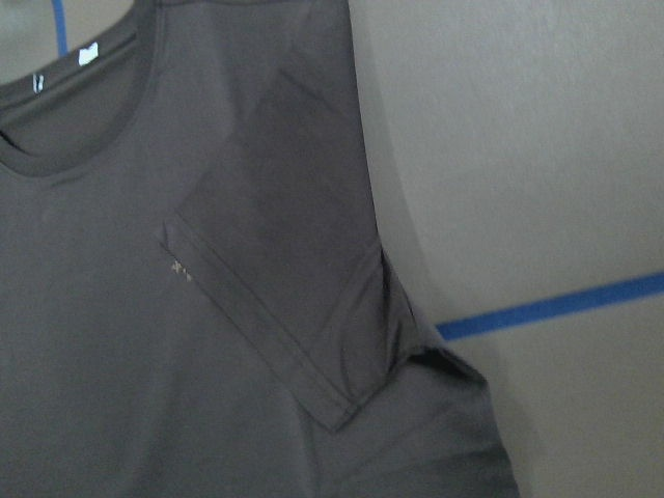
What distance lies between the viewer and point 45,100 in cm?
38.0

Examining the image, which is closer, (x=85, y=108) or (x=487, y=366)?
(x=487, y=366)

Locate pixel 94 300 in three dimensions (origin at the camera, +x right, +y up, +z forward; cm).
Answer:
(-16.8, -3.7, 33.8)

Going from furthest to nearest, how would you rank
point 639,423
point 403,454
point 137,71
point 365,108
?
point 137,71, point 365,108, point 403,454, point 639,423

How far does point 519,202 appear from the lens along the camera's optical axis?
244mm

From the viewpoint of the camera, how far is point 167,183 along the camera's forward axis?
12.83 inches

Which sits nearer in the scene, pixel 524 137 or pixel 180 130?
pixel 524 137

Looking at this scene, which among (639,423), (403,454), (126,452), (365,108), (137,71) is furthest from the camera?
(137,71)

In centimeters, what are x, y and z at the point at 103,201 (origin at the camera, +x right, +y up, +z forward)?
(-16.6, 3.3, 34.6)

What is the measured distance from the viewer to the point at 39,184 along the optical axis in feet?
1.221

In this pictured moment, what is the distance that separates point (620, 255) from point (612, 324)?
0.106 ft

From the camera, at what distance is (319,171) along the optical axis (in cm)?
28.0

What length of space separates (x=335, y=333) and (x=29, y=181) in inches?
11.19

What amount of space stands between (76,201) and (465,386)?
30.0cm

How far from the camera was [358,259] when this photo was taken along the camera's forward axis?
0.854 ft

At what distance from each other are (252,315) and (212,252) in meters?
0.050

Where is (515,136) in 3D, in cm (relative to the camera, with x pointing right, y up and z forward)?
(9.4, 5.8, 24.9)

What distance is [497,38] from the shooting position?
0.258m

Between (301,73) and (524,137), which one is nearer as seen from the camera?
(524,137)

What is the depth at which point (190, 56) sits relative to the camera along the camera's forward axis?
33.2cm

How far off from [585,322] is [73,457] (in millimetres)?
334

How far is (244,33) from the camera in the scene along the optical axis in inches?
12.47

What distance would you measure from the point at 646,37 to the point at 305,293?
21.5cm
